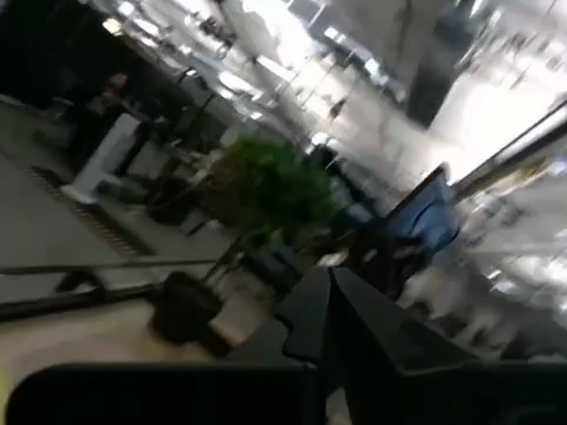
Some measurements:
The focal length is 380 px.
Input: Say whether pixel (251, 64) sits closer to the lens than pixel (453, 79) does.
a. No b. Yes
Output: a
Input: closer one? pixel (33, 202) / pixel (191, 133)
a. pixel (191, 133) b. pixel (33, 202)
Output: b
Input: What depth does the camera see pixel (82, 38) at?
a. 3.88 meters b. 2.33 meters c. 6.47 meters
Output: a
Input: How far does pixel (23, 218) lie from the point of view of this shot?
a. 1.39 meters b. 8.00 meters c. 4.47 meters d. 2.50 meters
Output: d
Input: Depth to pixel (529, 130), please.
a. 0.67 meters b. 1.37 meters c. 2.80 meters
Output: c
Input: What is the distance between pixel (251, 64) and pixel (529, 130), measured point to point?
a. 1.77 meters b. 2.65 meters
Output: b
